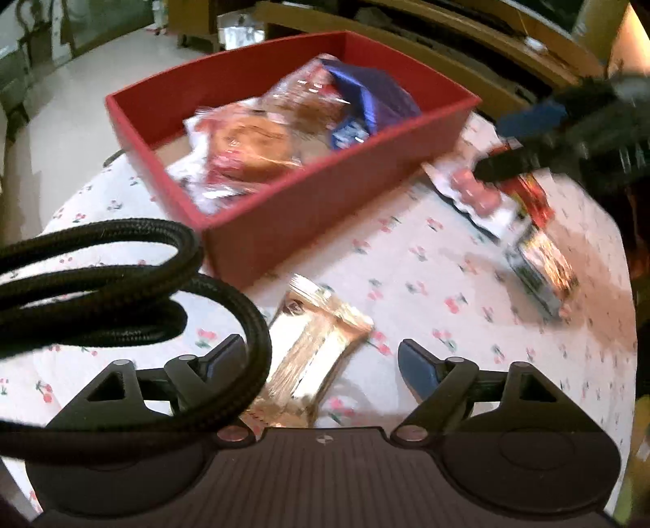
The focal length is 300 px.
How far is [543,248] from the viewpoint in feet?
0.695

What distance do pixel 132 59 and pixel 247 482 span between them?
175.3 centimetres

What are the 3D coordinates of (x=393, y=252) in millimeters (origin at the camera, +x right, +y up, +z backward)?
(47, 15, -204)

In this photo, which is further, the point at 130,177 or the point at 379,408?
the point at 130,177

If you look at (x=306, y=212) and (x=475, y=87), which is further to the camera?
(x=475, y=87)

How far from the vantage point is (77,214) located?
178 millimetres

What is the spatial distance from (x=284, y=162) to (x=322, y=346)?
0.112 m

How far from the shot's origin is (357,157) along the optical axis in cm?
15.5

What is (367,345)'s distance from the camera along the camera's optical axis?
0.551ft

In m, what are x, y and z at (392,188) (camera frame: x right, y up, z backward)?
(0.055, 0.069, -0.234)

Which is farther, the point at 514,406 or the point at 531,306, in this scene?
the point at 531,306

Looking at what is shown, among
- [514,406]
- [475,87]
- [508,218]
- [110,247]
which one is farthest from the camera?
[475,87]

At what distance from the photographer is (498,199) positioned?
0.782 feet

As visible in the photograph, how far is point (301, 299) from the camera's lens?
0.162 meters

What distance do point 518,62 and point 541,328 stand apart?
1.338 feet

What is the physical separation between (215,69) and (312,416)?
28.2 cm

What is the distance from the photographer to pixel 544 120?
141mm

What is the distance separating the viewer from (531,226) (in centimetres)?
22.4

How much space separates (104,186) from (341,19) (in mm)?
541

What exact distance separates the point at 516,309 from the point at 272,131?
0.217m

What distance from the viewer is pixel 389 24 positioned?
0.420 m

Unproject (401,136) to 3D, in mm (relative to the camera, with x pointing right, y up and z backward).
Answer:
(49, 86, -173)

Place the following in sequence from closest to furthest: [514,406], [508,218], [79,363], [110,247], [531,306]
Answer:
[514,406]
[79,363]
[110,247]
[531,306]
[508,218]
